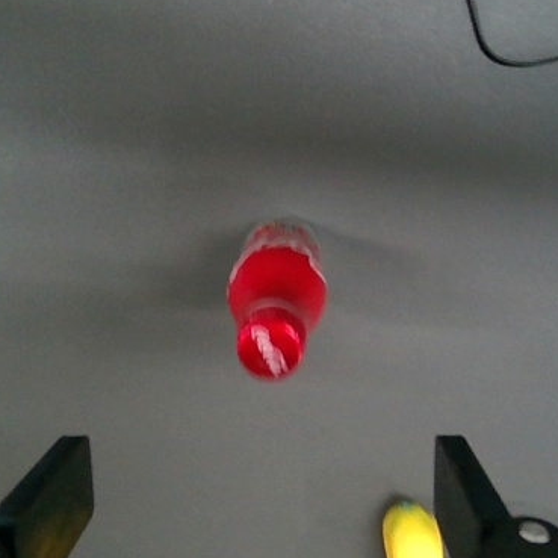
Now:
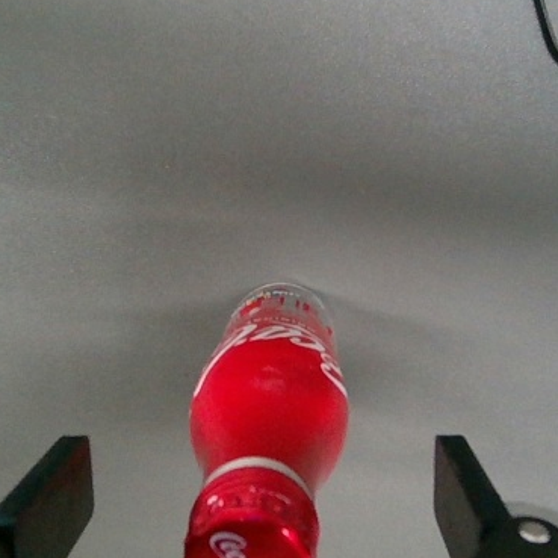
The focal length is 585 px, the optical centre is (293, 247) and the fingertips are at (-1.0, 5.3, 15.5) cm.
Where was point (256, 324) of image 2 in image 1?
[268, 239]
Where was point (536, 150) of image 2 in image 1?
[469, 119]
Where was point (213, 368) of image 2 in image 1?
[241, 266]
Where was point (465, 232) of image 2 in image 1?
[419, 178]
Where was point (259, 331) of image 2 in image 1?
[271, 242]
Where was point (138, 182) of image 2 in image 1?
[176, 140]
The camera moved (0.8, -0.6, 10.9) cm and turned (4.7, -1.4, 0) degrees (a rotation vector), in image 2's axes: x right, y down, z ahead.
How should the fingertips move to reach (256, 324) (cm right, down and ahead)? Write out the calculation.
In image 1: (268, 239)
Lens distortion: small
Corrected for the turn = (268, 239) rotated by (-4.7, 1.4, 0) degrees = (282, 287)
Disparity in y = 287 − 324 = -37 px
Pixels from centre = 287 − 247 = 40 px
Depth = (focal length × move down − pixels from centre × move ahead) ÷ disparity = (585 × (-0.6) − 40 × 10.9) ÷ (-37) = (-351 − 436) ÷ (-37) = -787 ÷ (-37) = 21.3 cm
Right of the camera = (x − centre x) × depth ÷ focal length = (256 − 293) × 21.3 ÷ 585 = -1.3 cm
Down from the camera = (y − centre y) × depth ÷ focal length = (324 − 247) × 21.3 ÷ 585 = 2.8 cm
Offset = (right, down, depth) − fingertips = (-1.3, 2.8, 21.3) − (-1.0, 5.3, 15.5) = (-0.3, -2.5, 5.8) cm
Would closing now pinch that exact spot? no
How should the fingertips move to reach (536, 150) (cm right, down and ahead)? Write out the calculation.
In image 1: (469, 119)
Lens distortion: small
Corrected for the turn = (469, 119) rotated by (-4.7, 1.4, 0) degrees = (482, 168)
Disparity in x = 482 − 536 = -54 px
Pixels from centre = 482 − 293 = 189 px
Depth = (focal length × move right − pixels from centre × move ahead) ÷ disparity = (585 × 0.8 − 189 × 10.9) ÷ (-54) = (468 − 2060.1) ÷ (-54) = -1592.1 ÷ (-54) = 29.5 cm
Right of the camera = (x − centre x) × depth ÷ focal length = (536 − 293) × 29.5 ÷ 585 = 12.3 cm
Down from the camera = (y − centre y) × depth ÷ focal length = (150 − 247) × 29.5 ÷ 585 = -4.9 cm
Offset = (right, down, depth) − fingertips = (12.3, -4.9, 29.5) − (-1.0, 5.3, 15.5) = (13.3, -10.2, 14.0) cm
Would closing now pinch that exact spot? no
